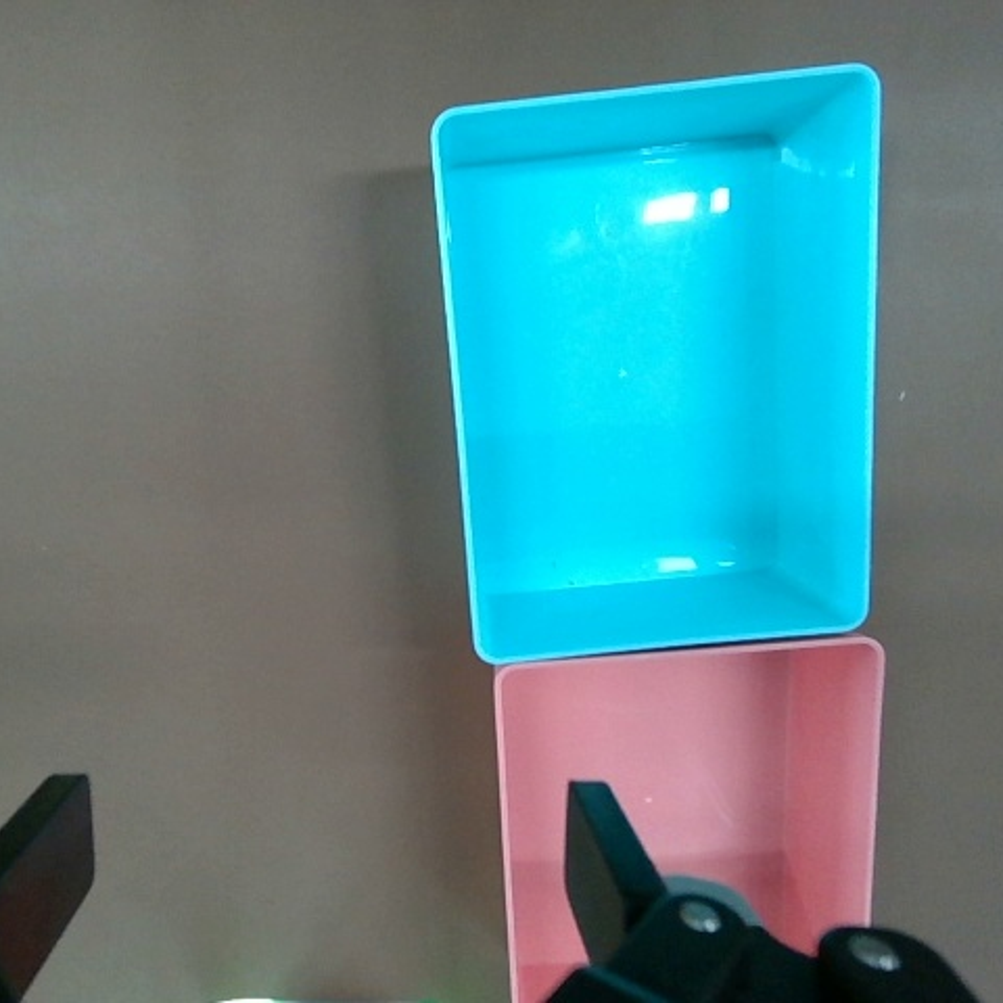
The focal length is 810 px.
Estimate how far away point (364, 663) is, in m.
0.608
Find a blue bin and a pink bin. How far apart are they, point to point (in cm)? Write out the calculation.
Blue bin: pixel (661, 249), depth ≈ 54.5 cm
Pink bin: pixel (734, 753), depth ≈ 61.5 cm
Gap across the image ≈ 37.1 cm
Depth gap = 61.5 − 54.5 = 7.0 cm
Straight-line distance = √(gap across the image² + depth gap²) = √(37.1² + 7.0²) = 37.8 cm
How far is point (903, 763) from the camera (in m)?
0.615
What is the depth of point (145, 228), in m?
0.549
